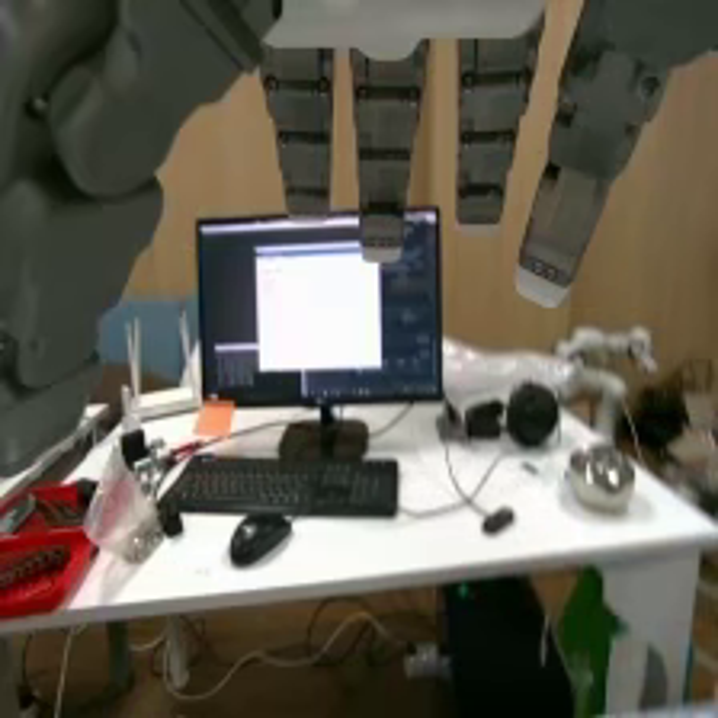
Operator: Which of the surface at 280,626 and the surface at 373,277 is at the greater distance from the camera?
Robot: The surface at 280,626
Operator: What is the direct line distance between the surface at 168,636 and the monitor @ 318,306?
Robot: 40.6 inches
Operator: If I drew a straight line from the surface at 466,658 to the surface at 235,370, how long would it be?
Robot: 26.3 inches
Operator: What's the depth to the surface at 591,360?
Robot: 105.2 inches
